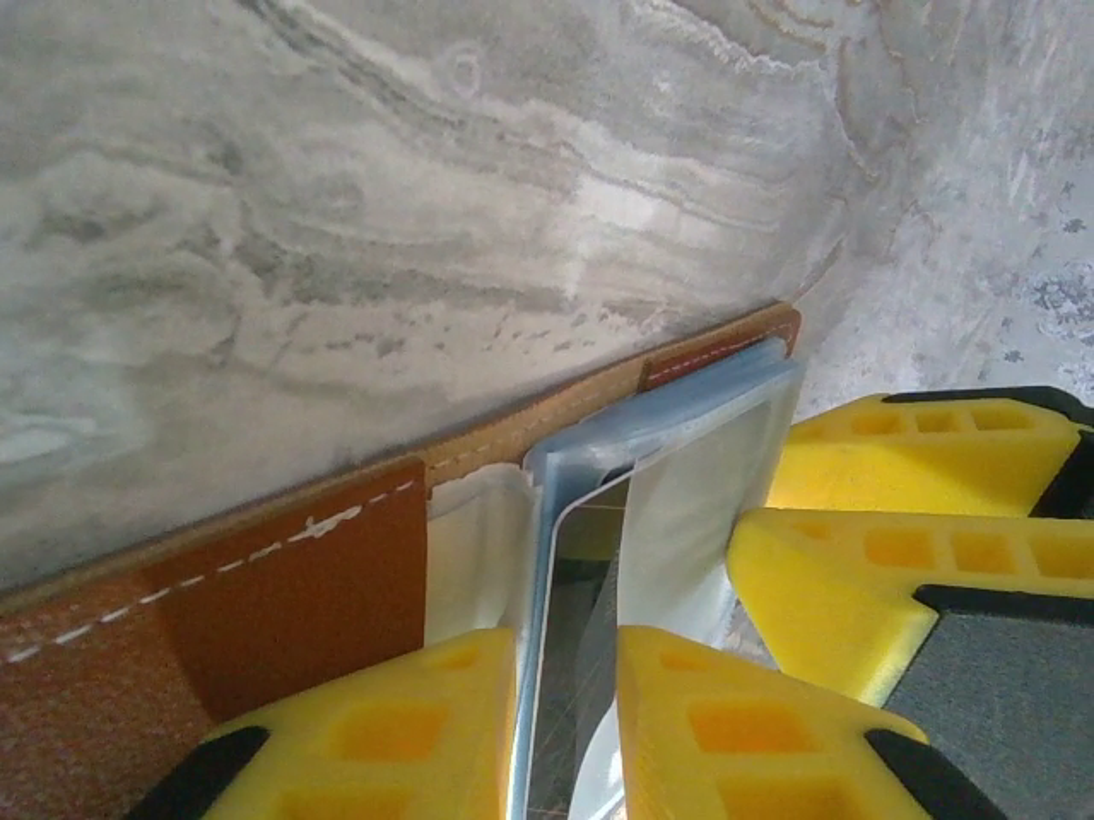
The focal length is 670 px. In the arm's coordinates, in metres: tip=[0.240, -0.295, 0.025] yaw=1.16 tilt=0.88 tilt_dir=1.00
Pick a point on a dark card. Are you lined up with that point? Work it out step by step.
Dark card: pixel (575, 615)
Going straight down, the gripper lands at: (540, 645)
Error right in the picture ≈ 0.007 m
Error up in the picture ≈ 0.001 m
Picture right, in the arm's axes = (cos(yaw), sin(yaw)) = (cos(1.16), sin(1.16)) = (0.399, 0.917)
Picture up, in the arm's axes = (-sin(yaw), cos(yaw)) = (-0.917, 0.399)
Move = error right * picture right + error up * picture up = 0.007 * (0.399, 0.917) + 0.001 * (-0.917, 0.399) = (0.002, 0.007) m
Target = tip + move = (0.240, -0.295) + (0.002, 0.007) = (0.242, -0.288) m
Distance to move = sqrt(0.002^2 + 0.007^2) = 0.007 m
Lined up (within 0.02 m)? 0.007 < 0.02, so yes
